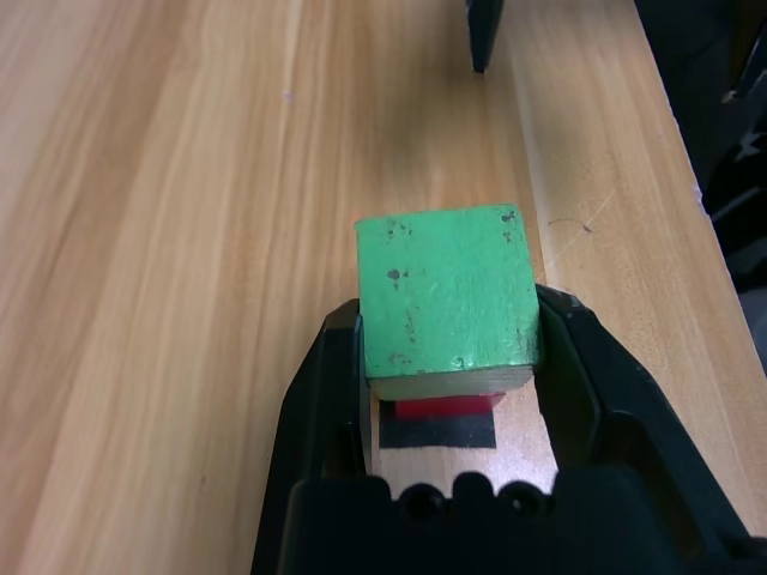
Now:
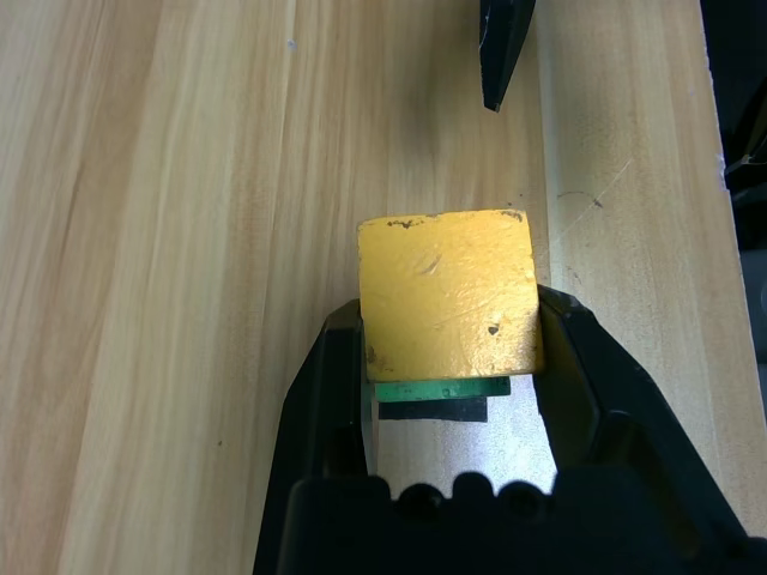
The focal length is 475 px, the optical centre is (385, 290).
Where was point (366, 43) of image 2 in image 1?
[358, 95]
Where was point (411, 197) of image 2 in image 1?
hidden
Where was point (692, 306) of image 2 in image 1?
[691, 322]
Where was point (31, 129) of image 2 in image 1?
[30, 169]
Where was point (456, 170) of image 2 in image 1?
[448, 202]
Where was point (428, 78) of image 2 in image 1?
[417, 124]
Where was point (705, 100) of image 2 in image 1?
[674, 139]
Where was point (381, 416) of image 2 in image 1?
[382, 444]
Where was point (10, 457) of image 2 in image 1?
out of view
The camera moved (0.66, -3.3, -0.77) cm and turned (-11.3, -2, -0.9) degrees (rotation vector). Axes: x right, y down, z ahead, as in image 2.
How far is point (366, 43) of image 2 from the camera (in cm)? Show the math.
In image 1: (358, 95)
Lens distortion: small
Corrected for the turn = (358, 95) rotated by (11.3, 2, 0.9) degrees = (377, -26)
Shift in y = -26 - 43 = -69 px
Pixels from centre = -26 - 290 = -316 px
Depth = (focal length * move down - pixels from centre * move ahead) / shift = (475 * (-3.3) - (-316) * (-0.77)) / (-69) = (-1567.5 - 243.32) / (-69) = -1810.82 / (-69) = 26.2 cm
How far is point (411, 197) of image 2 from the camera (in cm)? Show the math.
In image 1: hidden, so can't triangulate
Depth ~ 24.4 cm
